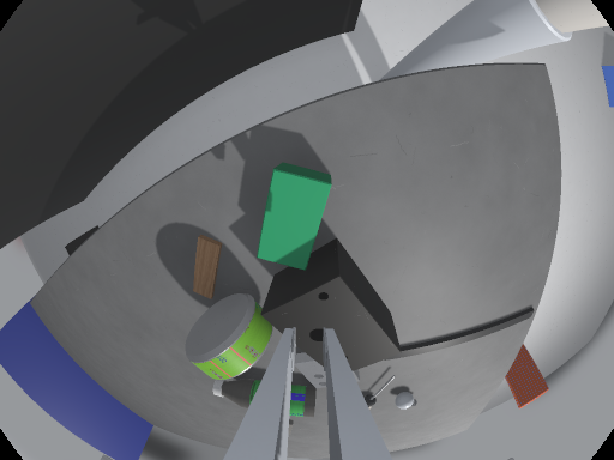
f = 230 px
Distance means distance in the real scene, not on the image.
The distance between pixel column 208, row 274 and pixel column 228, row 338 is 7.6 cm.
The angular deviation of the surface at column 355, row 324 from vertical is 90 deg.
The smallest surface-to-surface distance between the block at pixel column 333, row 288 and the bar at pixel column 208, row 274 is 5.4 cm.
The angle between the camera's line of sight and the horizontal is 65 deg.
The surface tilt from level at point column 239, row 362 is 37 deg.
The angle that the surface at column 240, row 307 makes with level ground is 90 deg.
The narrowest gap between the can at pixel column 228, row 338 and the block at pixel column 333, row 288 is 1.5 cm.
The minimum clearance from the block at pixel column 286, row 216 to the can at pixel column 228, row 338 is 4.9 cm.
